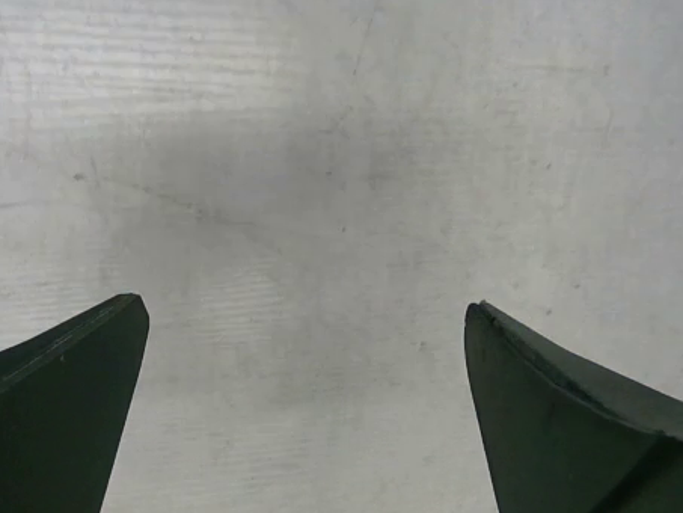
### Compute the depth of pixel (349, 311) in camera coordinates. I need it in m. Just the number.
0.280

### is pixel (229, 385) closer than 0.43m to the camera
yes

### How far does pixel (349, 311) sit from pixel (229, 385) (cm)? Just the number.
6.5

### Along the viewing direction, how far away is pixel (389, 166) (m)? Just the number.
0.269

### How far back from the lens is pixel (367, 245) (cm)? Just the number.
27.5

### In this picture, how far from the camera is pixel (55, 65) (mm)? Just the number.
224

